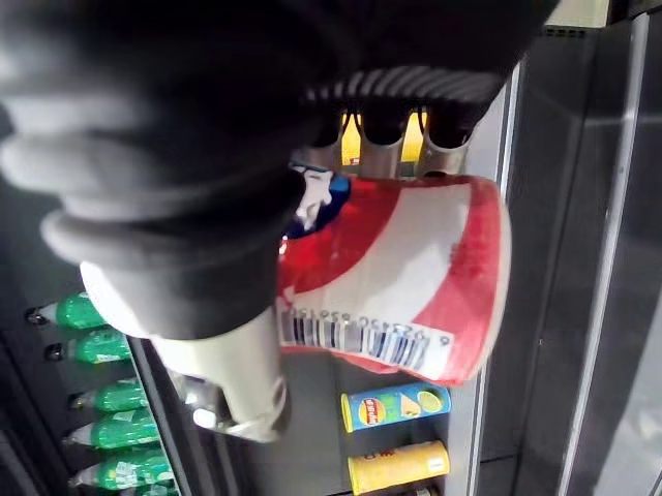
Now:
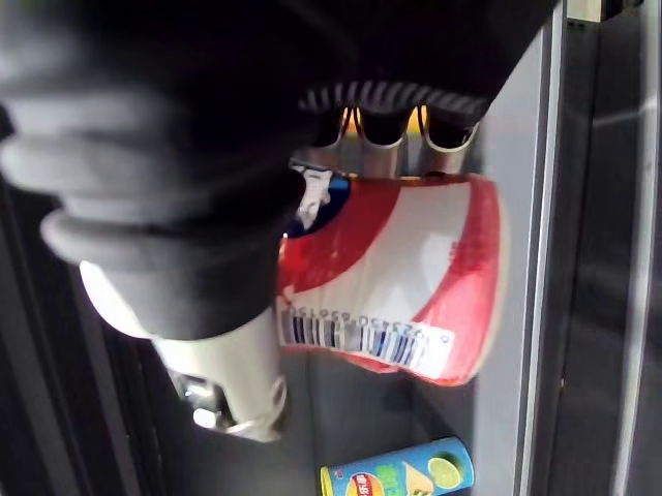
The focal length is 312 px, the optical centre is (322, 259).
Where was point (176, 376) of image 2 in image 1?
on the gripper
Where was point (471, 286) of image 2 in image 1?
moved
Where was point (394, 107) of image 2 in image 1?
on the gripper
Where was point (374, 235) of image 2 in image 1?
moved
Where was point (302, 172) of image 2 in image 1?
on the gripper
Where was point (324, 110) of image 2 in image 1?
on the gripper
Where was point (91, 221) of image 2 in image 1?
on the gripper
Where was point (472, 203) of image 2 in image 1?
on the gripper
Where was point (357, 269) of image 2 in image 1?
moved
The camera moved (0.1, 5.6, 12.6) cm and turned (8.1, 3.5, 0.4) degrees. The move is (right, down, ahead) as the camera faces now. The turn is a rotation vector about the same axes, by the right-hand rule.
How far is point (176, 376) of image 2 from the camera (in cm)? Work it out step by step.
In image 1: it moves with the camera, so can't triangulate
Estimated depth: about 7.2 cm
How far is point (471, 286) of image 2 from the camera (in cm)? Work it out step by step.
In image 1: it moved, so can't triangulate
Estimated depth: about 8.2 cm
